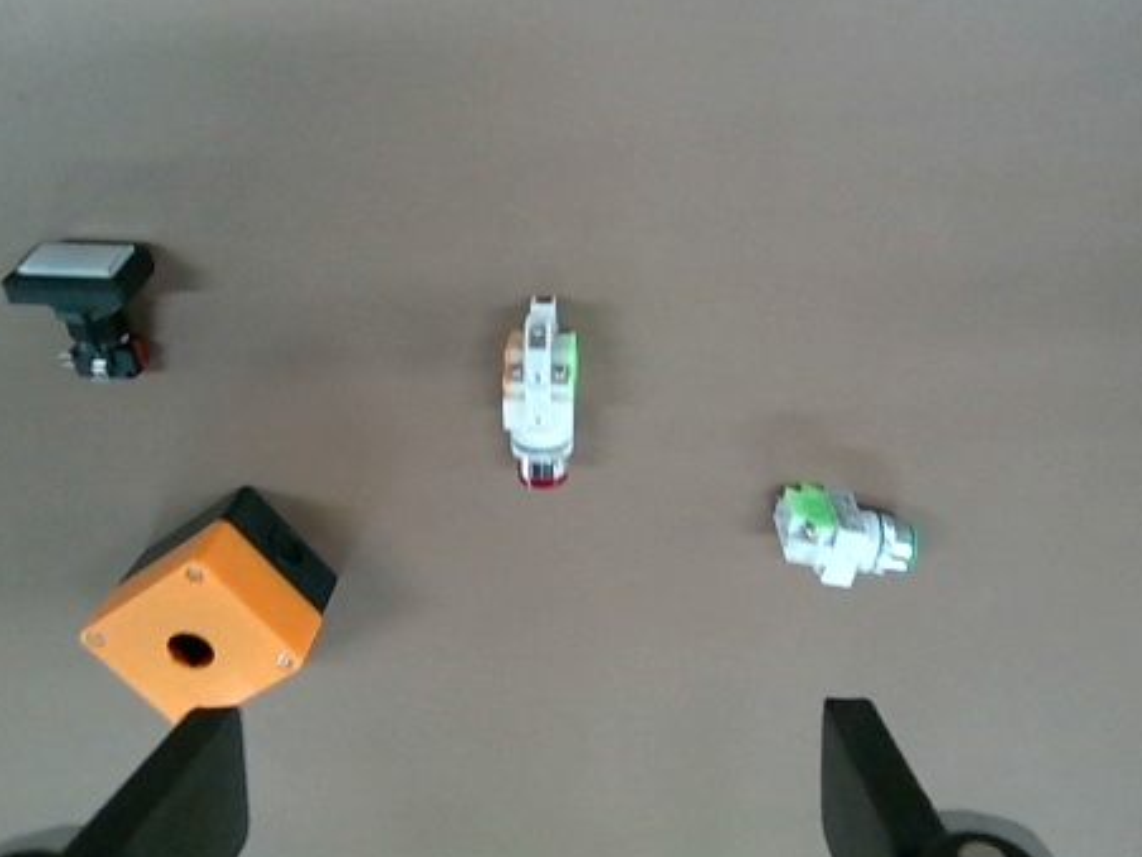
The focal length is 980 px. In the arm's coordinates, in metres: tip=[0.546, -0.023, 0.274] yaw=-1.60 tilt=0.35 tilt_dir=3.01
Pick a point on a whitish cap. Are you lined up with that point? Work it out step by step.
Whitish cap: at (74, 259)
Going straight down, the gripper lands at: (600, 221)
Error right in the picture: about -0.223 m
Error up in the picture: about -0.009 m
Picture right, in the arm's axes = (cos(yaw), sin(yaw)) = (cos(-1.60), sin(-1.60)) = (-0.029, -1.000)
Picture up, in the arm's axes = (-sin(yaw), cos(yaw)) = (1.000, -0.029)
Move = error right * picture right + error up * picture up = -0.223 * (-0.029, -1.000) + (-0.009) * (1.000, -0.029) = (-0.003, 0.223) m
Goal = tip + move = (0.546, -0.023) + (-0.003, 0.223) = (0.543, 0.200) m
Distance to move = sqrt((-0.003)^2 + 0.223^2) = 0.223 m
Lined up (within 0.02 m)? 0.223 >= 0.02, so no
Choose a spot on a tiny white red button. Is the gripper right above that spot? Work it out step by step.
Tiny white red button: at (541, 400)
Going straight down, the gripper lands at: (600, 221)
Error right in the picture: about -0.025 m
Error up in the picture: about -0.068 m
Picture right, in the arm's axes = (cos(yaw), sin(yaw)) = (cos(-1.60), sin(-1.60)) = (-0.029, -1.000)
Picture up, in the arm's axes = (-sin(yaw), cos(yaw)) = (1.000, -0.029)
Move = error right * picture right + error up * picture up = -0.025 * (-0.029, -1.000) + (-0.068) * (1.000, -0.029) = (-0.067, 0.027) m
Goal = tip + move = (0.546, -0.023) + (-0.067, 0.027) = (0.479, 0.004) m
Distance to move = sqrt((-0.067)^2 + 0.027^2) = 0.072 m
Lined up (within 0.02 m)? 0.072 >= 0.02, so no
